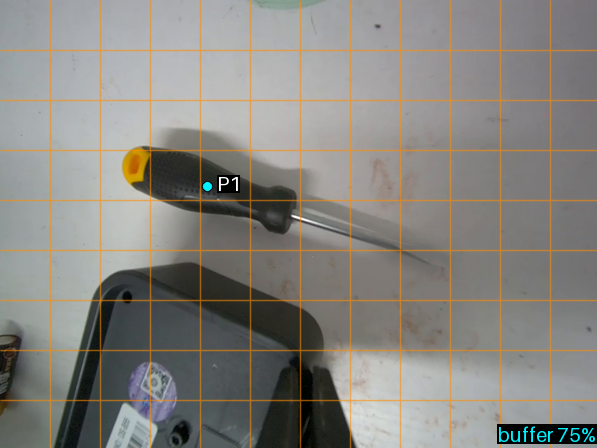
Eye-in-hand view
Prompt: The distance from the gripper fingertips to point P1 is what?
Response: around 8.4 cm

